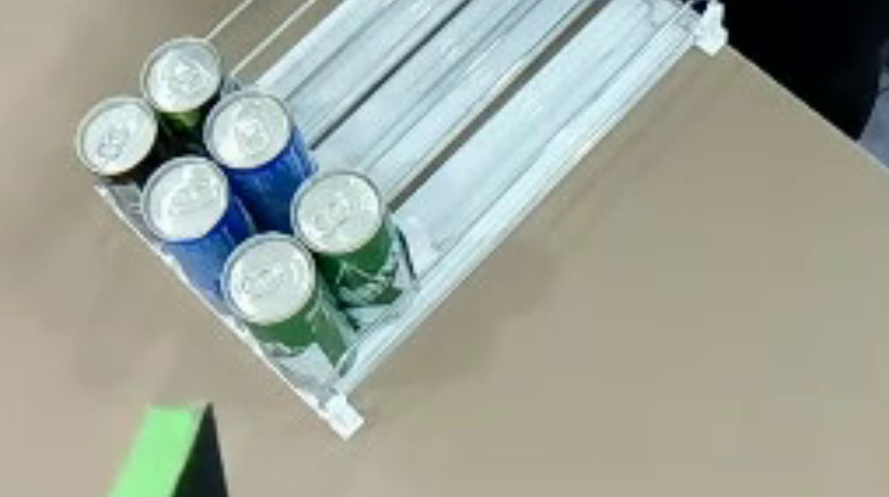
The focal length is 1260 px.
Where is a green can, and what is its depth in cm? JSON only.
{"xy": [344, 222], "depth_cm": 67.6}
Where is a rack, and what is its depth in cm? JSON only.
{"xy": [453, 43], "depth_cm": 88.5}
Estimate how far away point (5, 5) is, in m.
0.932
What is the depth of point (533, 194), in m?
0.827
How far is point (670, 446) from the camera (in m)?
0.745
